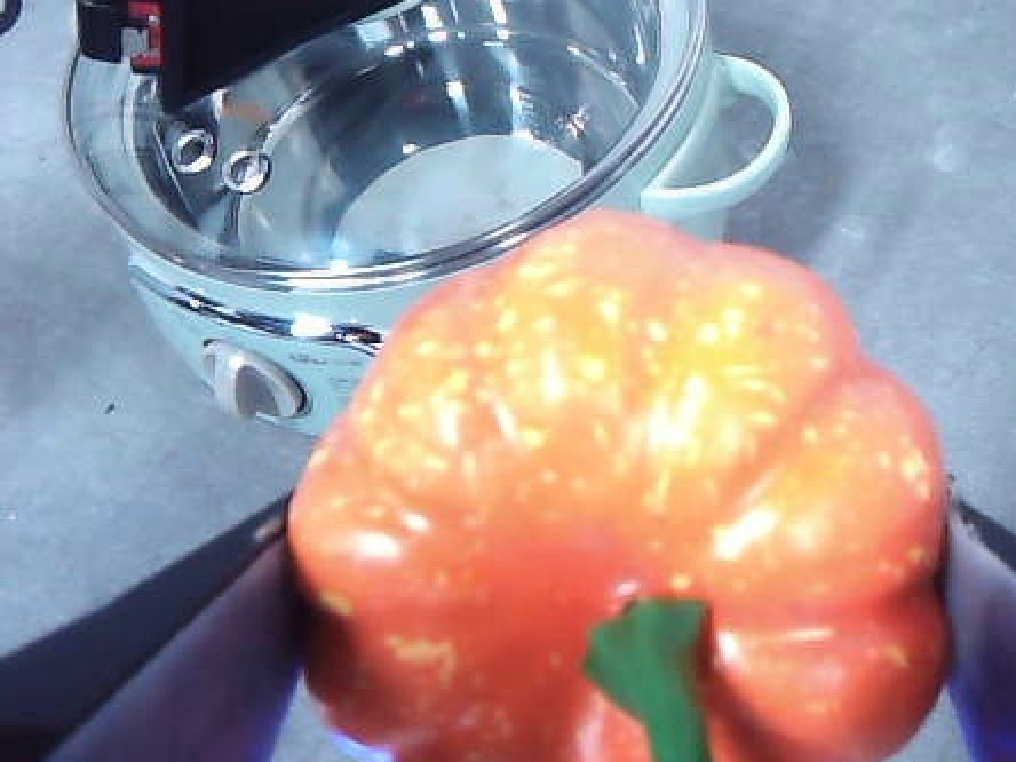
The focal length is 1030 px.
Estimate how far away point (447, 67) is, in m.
0.514
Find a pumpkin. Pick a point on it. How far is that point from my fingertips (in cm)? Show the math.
Where the fingertips would meet: at (621, 518), depth ~ 13.4 cm
Pumpkin: at (628, 529), depth ~ 9.9 cm
Forward = object depth - fingertip depth = 9.9 - 13.4 = -3.5 cm
Right of the fingertips ~ 0.1 cm
Down from the fingertips ~ -0.6 cm
Distance = sqrt(forward**2 + right**2 + down**2) = sqrt((-3.5)**2 + 0.1**2 + (-0.6)**2) = 3.6 cm
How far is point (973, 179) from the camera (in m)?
0.495
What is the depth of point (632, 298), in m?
0.108
